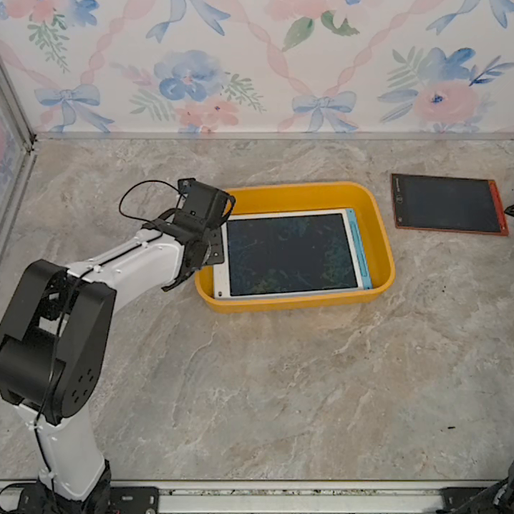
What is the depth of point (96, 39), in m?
1.068
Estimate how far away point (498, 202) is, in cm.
111.1
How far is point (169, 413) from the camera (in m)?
0.849
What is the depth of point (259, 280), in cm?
97.1
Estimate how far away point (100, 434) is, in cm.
83.1
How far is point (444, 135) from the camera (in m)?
1.265
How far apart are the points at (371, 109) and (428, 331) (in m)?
0.516
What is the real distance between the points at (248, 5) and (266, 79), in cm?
17.9
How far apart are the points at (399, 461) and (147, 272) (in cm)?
50.3
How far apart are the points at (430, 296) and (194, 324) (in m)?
0.432
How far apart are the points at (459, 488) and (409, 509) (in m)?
0.082
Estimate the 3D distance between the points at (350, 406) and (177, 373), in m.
0.287
